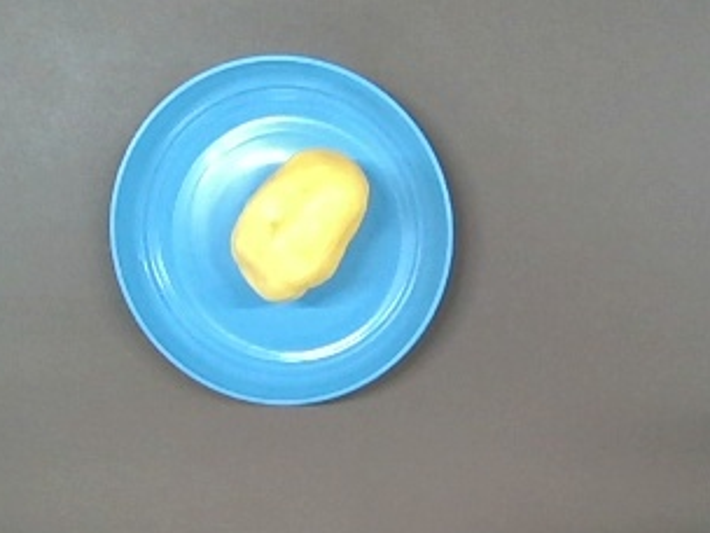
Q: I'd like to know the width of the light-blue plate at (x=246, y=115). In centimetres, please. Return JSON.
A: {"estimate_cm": 19.9}
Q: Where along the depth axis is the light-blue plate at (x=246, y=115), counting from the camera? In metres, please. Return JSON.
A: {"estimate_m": 0.524}
